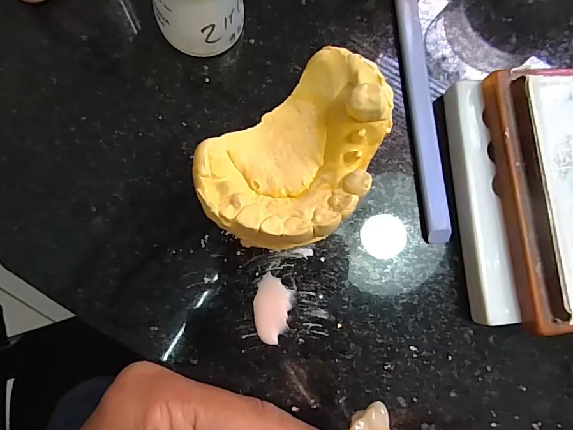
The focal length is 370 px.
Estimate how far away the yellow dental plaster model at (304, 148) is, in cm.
12.7
